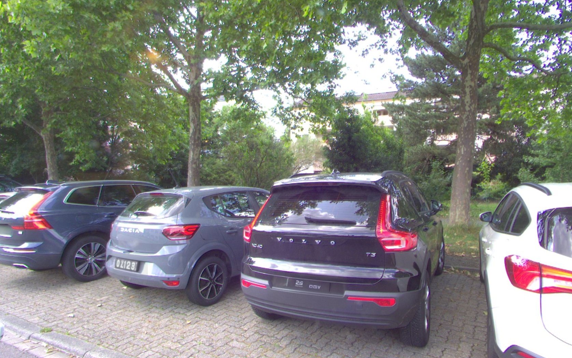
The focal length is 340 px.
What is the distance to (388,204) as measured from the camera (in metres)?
2.90

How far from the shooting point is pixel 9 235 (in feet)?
17.8

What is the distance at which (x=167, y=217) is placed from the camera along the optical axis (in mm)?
4188

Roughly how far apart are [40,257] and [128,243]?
1902mm

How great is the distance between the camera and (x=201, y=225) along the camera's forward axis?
425 centimetres

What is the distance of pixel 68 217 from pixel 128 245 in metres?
1.82

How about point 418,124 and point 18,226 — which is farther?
point 418,124

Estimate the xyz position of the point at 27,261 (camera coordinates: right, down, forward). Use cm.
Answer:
(-386, 119, 515)

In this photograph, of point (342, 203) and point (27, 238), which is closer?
point (342, 203)

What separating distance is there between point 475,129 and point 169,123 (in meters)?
17.6

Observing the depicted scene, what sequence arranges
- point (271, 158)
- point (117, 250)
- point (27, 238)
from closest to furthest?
point (117, 250)
point (27, 238)
point (271, 158)

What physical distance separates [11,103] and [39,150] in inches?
648

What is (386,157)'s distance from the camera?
14.7m

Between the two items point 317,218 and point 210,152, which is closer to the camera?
point 317,218

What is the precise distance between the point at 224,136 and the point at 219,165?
879 cm

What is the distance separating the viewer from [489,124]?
2070cm

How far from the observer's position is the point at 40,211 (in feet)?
17.3

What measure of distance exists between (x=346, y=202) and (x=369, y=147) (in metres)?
12.1

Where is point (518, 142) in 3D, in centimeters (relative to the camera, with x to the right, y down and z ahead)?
(1681, -250, 2359)

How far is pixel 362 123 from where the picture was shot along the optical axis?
599 inches

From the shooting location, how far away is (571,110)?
38.2 feet

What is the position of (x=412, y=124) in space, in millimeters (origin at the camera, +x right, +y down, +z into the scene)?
(8787, -3615, 23078)

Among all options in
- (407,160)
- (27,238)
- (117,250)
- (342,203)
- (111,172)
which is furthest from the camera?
(111,172)
